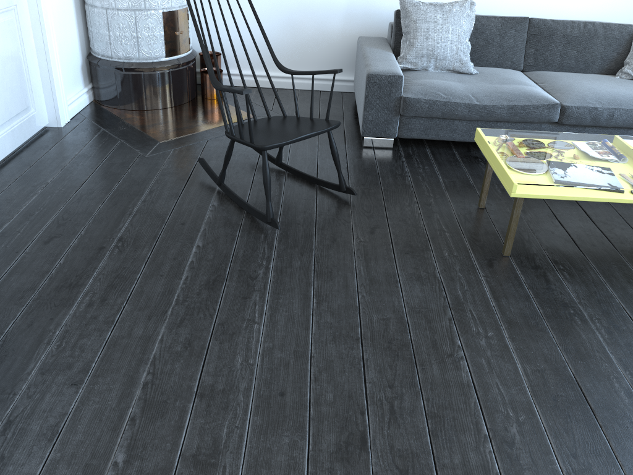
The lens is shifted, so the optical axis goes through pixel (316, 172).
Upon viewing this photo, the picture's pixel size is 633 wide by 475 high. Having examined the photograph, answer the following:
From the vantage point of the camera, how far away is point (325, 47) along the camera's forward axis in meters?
4.29

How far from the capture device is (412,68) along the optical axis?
11.9ft

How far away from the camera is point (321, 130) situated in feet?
8.47

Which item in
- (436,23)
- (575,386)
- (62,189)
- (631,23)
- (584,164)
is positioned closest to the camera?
(575,386)

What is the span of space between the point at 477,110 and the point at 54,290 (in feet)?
7.98

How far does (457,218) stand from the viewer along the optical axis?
269 cm

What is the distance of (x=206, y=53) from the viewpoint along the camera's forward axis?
102 inches

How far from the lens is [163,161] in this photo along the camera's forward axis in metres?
3.09

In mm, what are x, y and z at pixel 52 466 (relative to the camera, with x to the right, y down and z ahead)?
(-691, 769, 1424)

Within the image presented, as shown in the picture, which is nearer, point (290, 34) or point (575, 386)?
point (575, 386)

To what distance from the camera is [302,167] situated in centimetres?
311

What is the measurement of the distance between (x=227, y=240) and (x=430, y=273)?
2.91ft

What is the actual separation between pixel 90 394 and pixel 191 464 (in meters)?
0.41

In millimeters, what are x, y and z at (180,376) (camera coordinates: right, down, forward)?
(-427, 642, 1711)

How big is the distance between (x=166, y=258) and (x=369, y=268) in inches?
33.4

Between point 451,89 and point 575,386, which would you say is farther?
point 451,89

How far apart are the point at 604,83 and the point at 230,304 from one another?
2.93 metres

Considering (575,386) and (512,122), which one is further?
(512,122)

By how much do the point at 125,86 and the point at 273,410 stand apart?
2.74m

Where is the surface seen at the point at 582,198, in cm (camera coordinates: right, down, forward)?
(107, 10, 219)

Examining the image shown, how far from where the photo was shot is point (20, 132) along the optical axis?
3125 millimetres

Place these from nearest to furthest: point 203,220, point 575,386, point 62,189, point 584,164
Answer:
point 575,386, point 203,220, point 62,189, point 584,164

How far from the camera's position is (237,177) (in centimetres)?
296
